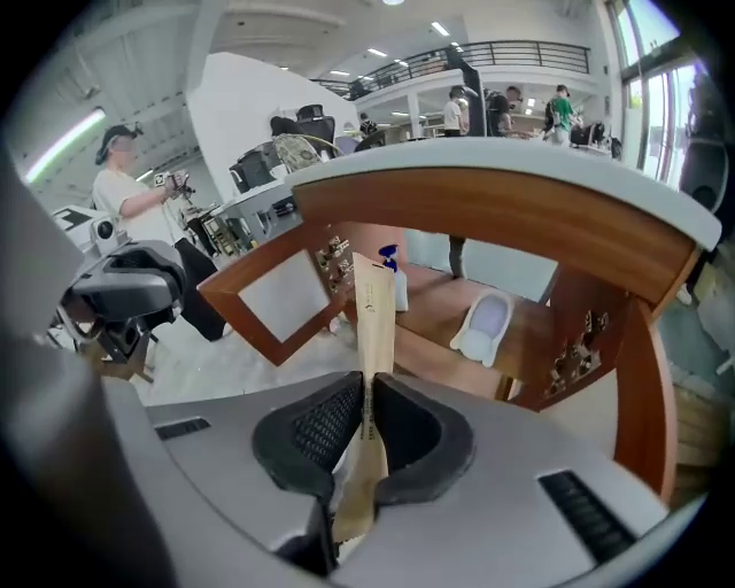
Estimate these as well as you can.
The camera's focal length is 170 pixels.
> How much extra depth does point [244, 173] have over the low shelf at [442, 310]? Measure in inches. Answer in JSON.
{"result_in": 59.7}
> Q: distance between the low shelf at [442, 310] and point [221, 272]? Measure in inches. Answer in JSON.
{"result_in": 18.9}
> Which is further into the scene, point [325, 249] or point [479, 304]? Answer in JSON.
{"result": "point [325, 249]"}
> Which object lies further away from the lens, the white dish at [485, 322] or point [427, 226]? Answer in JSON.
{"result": "white dish at [485, 322]"}
